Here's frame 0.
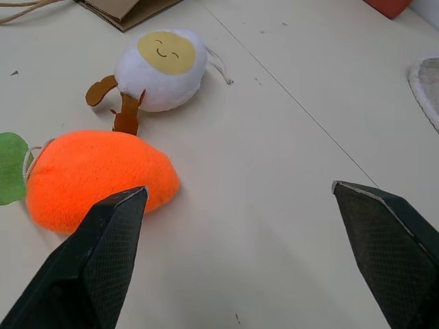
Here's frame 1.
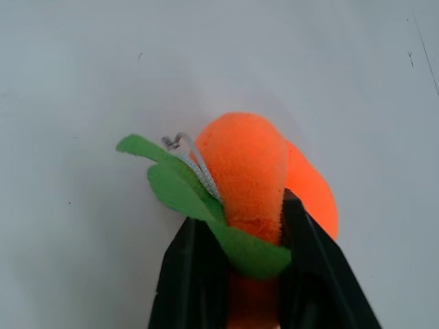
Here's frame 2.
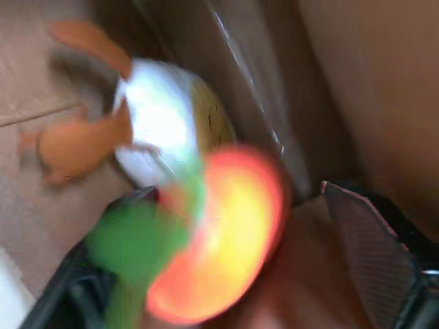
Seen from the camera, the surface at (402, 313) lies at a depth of 0.06 meters.
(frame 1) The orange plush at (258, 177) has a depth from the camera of 0.07 meters.
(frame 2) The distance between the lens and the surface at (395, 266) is 0.06 meters.
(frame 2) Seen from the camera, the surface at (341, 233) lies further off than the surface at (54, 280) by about 0.03 meters.
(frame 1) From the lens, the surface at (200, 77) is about 0.13 meters away.
